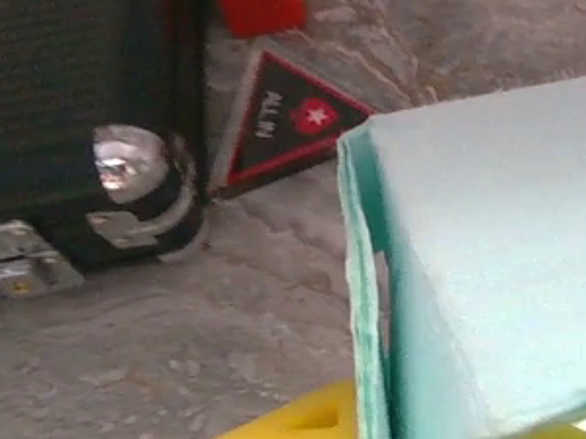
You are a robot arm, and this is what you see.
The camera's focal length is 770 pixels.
How far does the small red-and-black triangular tag near (287,120) lie from the point of view of this shot? Round it.
Answer:
Approximately 28 cm
how far away is the small red-and-black triangular tag near (287,120) from the spot at pixel (175,10)
Round it.
Answer:
Approximately 5 cm
Report the depth value at the spot at pixel (175,10). Round it.
Answer:
Approximately 25 cm
